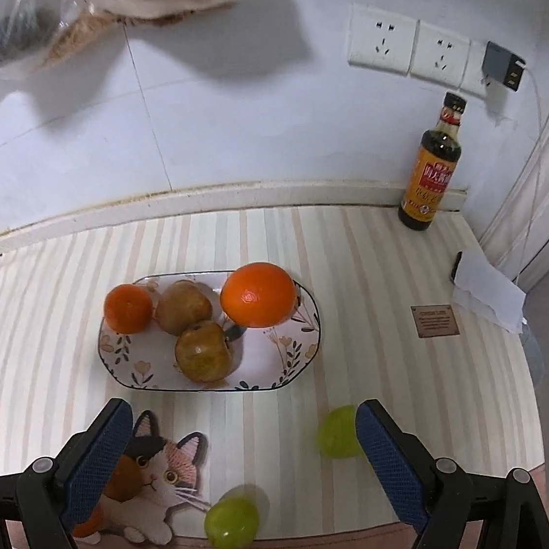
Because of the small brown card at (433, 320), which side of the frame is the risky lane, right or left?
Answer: Right.
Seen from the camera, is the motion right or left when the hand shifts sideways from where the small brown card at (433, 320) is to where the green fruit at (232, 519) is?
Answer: Left.
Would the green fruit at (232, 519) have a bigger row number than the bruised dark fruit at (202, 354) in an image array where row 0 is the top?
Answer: Yes.
